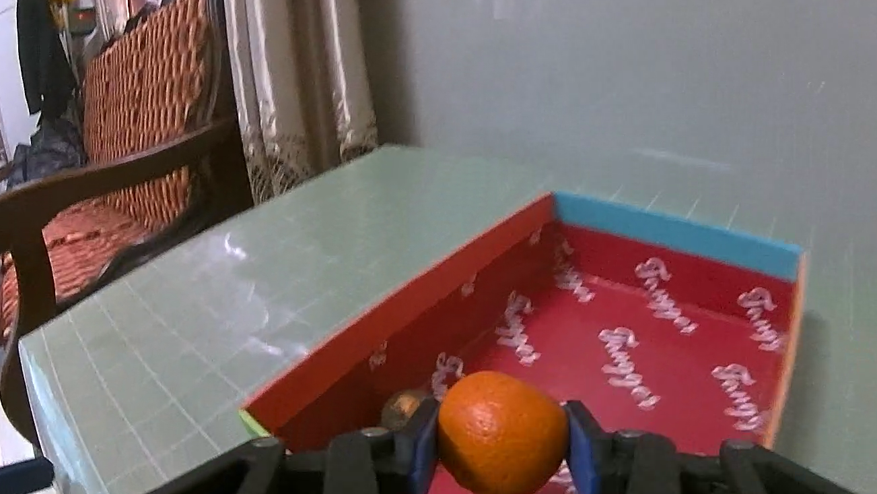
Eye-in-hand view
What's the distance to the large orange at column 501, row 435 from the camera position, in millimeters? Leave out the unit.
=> 113
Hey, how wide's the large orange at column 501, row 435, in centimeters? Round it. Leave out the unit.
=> 3
